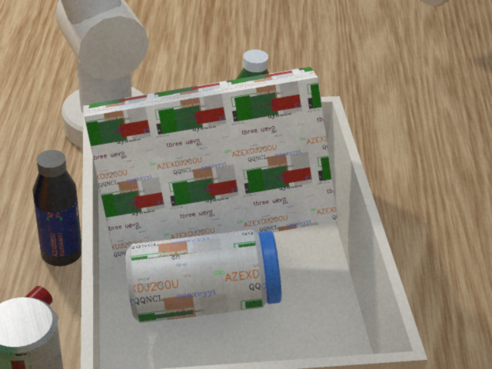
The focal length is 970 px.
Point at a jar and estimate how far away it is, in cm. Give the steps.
Location: (203, 275)
Opposite edges: (127, 284), (278, 266)
Apparent size = sqrt((278 - 127)^2 + (284 - 266)^2) = 152 px
Real size: about 14.7 cm
Depth = focal length * real size / apparent size = 970 * 14.7 / 152 = 93.8 cm
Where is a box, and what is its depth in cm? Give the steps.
Location: (213, 159)
Opposite edges: (98, 182), (326, 143)
Apparent size = sqrt((326 - 98)^2 + (182 - 143)^2) = 231 px
Real size: about 24.0 cm
Depth = focal length * real size / apparent size = 970 * 24.0 / 231 = 100.8 cm
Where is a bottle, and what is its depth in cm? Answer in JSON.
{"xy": [56, 211], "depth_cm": 103.3}
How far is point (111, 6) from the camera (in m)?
1.140
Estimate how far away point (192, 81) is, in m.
1.374
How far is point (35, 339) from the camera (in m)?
0.846
